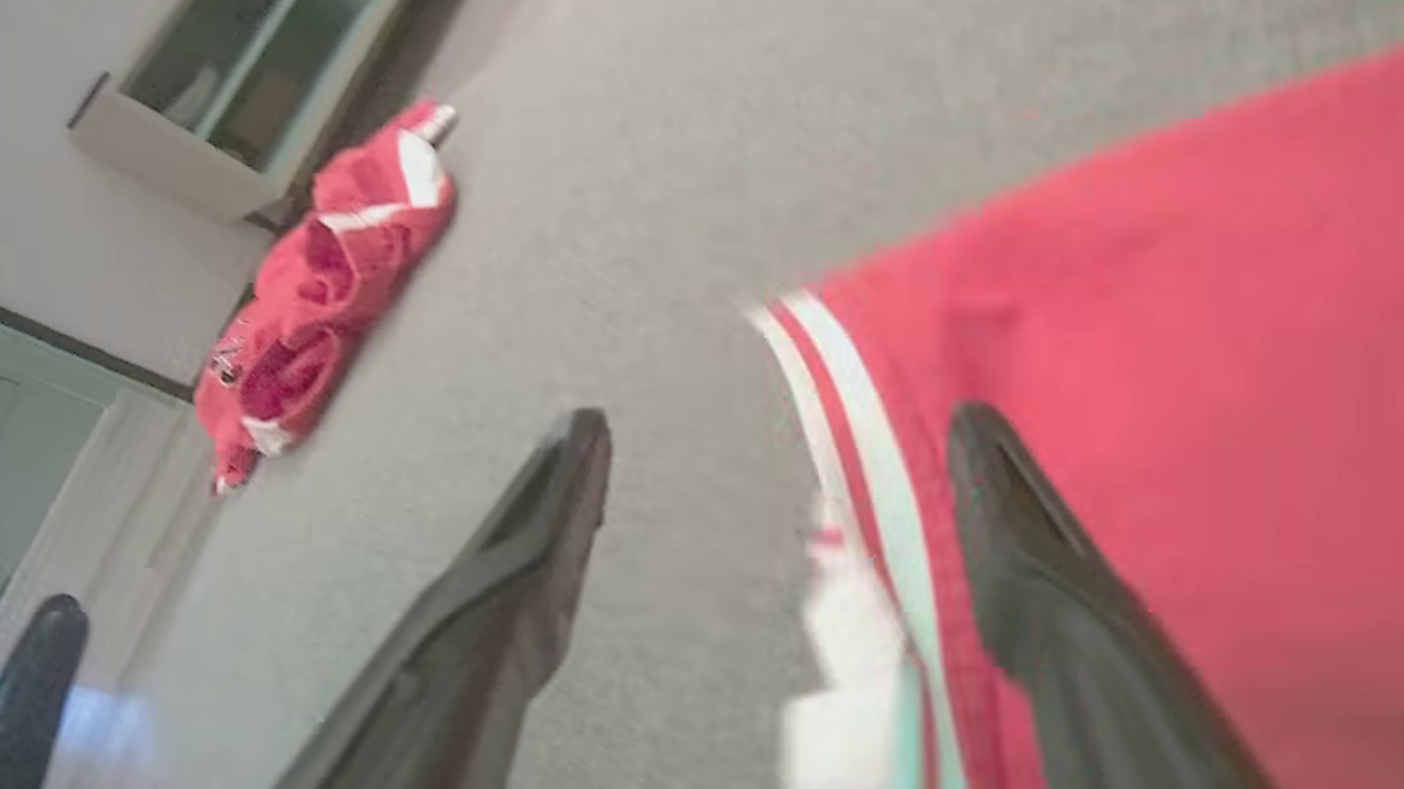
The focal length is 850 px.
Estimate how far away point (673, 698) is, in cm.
20.6
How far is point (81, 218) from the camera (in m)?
1.821
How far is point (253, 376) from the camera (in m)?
0.449
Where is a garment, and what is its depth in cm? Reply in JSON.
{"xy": [347, 251], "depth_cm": 42.9}
